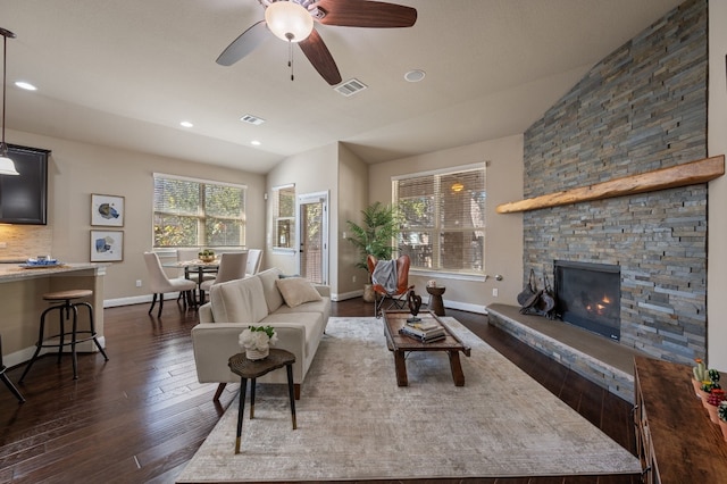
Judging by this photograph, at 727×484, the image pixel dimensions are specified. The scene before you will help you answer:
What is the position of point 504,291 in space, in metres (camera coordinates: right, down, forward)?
(2.27, 0.79, 4.51)

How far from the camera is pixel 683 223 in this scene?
220cm

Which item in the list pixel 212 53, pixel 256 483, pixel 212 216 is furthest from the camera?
pixel 212 216

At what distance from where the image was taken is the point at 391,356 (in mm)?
2916

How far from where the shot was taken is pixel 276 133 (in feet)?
16.5

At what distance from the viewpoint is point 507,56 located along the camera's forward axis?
9.30ft

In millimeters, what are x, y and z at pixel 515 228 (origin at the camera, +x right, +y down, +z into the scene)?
(2411, -208, 4461)

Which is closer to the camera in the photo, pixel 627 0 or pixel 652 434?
pixel 652 434

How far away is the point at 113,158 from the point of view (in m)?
4.97

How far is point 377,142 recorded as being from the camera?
522cm

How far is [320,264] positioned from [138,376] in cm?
355

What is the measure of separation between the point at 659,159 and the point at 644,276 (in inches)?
39.9

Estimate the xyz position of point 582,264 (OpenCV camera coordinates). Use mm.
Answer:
(2526, 256, 3242)

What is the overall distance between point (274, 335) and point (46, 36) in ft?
11.4

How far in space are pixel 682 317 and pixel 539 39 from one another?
8.68ft

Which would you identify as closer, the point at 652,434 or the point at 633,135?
the point at 652,434

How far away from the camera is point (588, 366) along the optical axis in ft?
8.14

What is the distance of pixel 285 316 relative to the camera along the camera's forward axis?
2785 mm

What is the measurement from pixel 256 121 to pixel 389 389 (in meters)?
4.29

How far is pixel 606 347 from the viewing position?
264 centimetres

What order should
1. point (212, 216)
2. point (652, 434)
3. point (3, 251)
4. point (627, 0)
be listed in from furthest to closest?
1. point (212, 216)
2. point (3, 251)
3. point (627, 0)
4. point (652, 434)

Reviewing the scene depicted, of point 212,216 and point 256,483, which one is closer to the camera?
point 256,483

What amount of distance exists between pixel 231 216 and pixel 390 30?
5412 mm
